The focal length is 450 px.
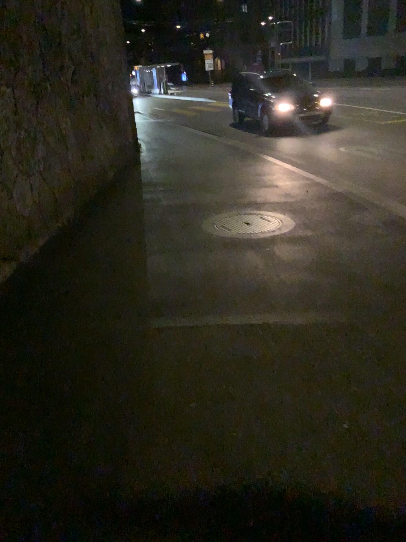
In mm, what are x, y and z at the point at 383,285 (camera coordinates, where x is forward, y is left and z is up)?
(3287, -1319, -151)

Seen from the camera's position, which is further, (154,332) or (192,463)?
(154,332)

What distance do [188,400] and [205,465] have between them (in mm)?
426

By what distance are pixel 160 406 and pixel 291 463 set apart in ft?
2.22

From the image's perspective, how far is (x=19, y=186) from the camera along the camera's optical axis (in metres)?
4.05

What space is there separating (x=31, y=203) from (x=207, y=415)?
9.99ft

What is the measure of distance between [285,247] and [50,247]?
229cm

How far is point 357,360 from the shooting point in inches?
97.0

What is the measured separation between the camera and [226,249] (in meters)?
4.12

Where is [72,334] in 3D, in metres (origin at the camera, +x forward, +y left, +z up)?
(2.85, 0.82, -0.44)

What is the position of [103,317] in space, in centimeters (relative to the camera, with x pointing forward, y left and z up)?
(305, 67, -36)

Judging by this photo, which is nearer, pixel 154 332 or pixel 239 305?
pixel 154 332

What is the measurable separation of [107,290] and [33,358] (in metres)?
0.96

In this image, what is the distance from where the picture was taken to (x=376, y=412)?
6.82 feet

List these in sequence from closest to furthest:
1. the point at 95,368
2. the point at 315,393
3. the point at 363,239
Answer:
the point at 315,393
the point at 95,368
the point at 363,239

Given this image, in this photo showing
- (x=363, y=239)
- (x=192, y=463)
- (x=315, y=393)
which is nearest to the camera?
(x=192, y=463)

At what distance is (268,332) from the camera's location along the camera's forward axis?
9.14ft

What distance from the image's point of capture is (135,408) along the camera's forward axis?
2.17 meters

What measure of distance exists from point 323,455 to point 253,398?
0.45 metres

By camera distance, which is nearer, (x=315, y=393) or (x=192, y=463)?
(x=192, y=463)

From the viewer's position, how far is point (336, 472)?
5.80 ft

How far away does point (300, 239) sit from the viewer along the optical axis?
430 centimetres

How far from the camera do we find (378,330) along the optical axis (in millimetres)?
2732
